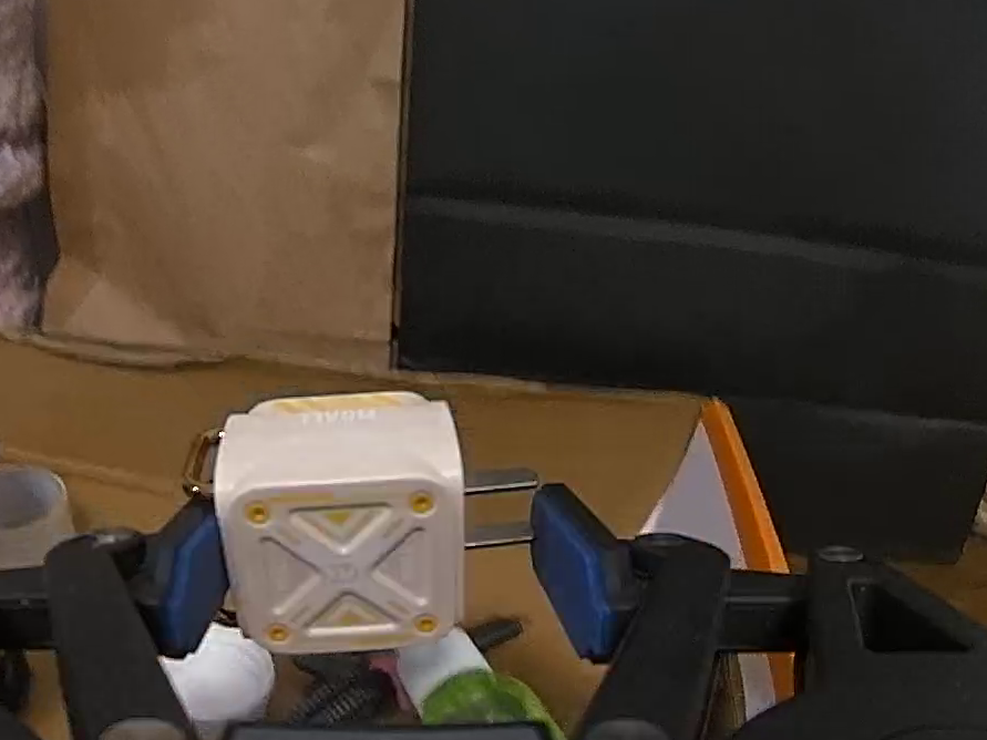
1. What sign is the white cube-shaped plug adapter's horizontal offset from centre if rightward counts as positive, negative or positive? Return JSON.
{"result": "negative"}
2. If a hook dragged the white cube-shaped plug adapter horizontally until it lined up with the picture's centre, would it move left or right? Return JSON.
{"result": "right"}
3. If pixel rows were numbered from the bottom of the photo upward, which of the green bottle seen at (482, 694) or the white cube-shaped plug adapter would sit on a higher-numbered row? Return JSON.
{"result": "the white cube-shaped plug adapter"}
